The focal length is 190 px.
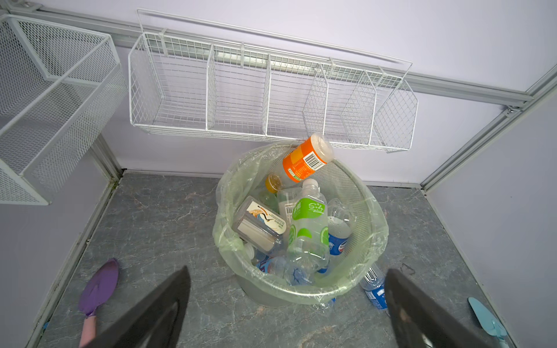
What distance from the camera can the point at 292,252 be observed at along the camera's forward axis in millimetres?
298

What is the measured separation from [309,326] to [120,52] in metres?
0.685

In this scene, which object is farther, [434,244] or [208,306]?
[434,244]

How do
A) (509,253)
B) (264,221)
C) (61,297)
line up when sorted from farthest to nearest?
1. (509,253)
2. (61,297)
3. (264,221)

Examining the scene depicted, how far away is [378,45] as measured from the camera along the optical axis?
436 mm

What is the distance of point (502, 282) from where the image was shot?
2.055 feet

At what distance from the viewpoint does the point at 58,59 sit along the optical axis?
364mm

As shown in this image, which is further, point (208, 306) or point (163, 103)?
point (163, 103)

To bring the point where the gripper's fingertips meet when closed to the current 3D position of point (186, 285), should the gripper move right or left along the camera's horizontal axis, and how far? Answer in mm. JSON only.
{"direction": "left", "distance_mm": 45}

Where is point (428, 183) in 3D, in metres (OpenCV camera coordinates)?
(0.641, 0.051, 0.861)

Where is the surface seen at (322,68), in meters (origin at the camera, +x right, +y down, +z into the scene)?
(0.090, -0.215, 0.441)

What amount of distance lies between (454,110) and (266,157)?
0.612m

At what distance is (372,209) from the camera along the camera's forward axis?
342mm

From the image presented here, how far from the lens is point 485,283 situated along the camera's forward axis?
64.4cm

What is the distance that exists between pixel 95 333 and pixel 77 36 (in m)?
0.512

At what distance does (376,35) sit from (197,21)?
36.6 cm

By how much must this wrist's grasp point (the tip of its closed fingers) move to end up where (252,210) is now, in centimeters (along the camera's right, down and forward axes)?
(-5.2, 1.5, 25.9)

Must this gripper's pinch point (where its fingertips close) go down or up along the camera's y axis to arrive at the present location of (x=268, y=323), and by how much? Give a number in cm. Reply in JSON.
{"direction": "down", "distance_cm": 27.9}

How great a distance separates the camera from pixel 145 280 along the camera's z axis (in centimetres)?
45.7

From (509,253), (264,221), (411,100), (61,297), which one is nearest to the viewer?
(264,221)

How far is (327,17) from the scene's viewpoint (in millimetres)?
389

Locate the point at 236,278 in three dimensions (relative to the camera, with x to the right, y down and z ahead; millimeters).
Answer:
(-115, 253, 493)

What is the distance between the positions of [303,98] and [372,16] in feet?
0.676

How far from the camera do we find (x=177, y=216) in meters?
0.562

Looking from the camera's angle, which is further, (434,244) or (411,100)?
(434,244)

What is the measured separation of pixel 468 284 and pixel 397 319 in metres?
0.802

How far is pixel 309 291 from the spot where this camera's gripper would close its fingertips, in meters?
0.182
